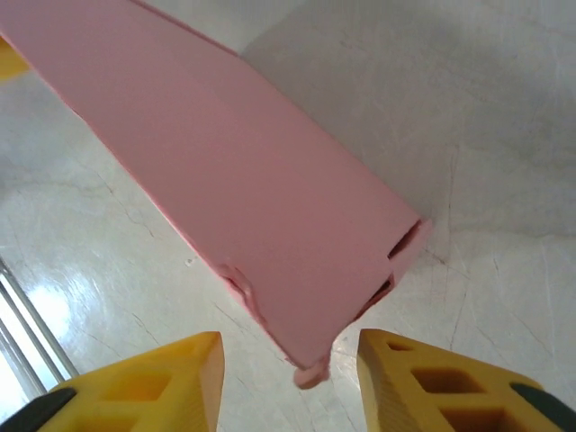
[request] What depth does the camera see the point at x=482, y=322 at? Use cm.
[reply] 17.3
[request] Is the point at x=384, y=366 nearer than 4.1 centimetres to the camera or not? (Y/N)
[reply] N.
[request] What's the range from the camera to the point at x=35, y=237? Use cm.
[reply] 31.6
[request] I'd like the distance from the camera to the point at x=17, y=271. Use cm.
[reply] 33.1
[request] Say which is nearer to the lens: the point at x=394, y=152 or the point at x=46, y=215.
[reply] point at x=394, y=152
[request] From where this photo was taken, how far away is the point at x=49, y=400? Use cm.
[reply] 6.1
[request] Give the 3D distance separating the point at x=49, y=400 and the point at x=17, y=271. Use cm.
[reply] 34.3
